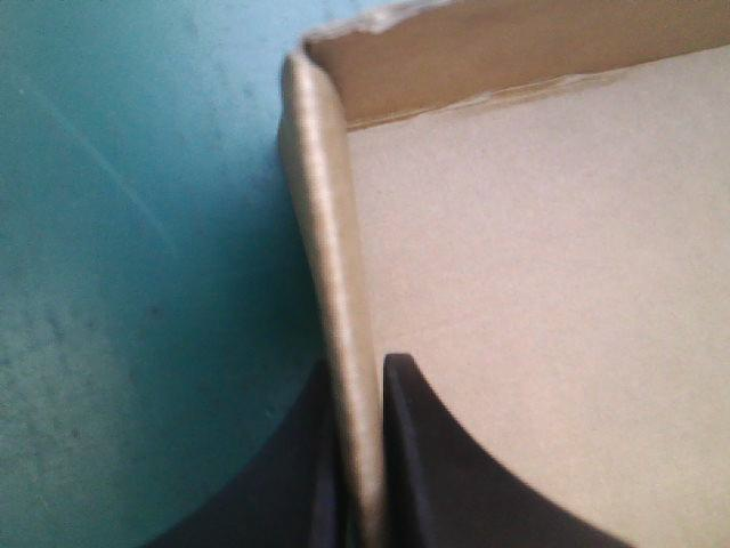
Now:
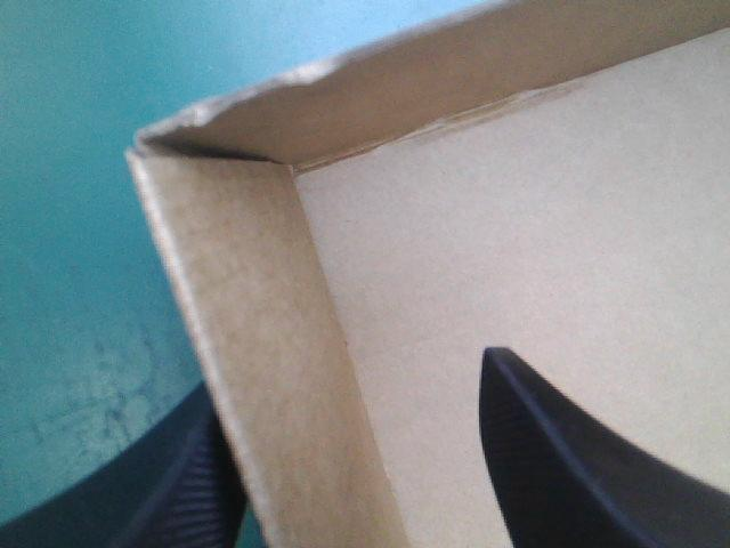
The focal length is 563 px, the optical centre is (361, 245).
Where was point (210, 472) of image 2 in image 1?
on the gripper
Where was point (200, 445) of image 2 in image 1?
on the gripper
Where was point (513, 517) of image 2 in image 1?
on the gripper
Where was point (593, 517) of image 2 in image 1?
on the gripper
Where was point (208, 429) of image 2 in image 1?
on the gripper
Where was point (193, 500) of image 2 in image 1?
on the gripper
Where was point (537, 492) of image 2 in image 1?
on the gripper
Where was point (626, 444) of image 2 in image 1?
on the gripper
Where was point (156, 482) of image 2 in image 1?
on the gripper
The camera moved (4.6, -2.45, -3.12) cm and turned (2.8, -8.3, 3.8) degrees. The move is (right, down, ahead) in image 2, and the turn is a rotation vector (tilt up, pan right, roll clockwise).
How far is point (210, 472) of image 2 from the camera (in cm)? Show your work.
Match in image 1: it moves with the camera, so can't triangulate
Depth by eye ≈ 8.9 cm
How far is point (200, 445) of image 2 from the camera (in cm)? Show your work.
Match in image 1: it moves with the camera, so can't triangulate
Depth by eye ≈ 8.5 cm
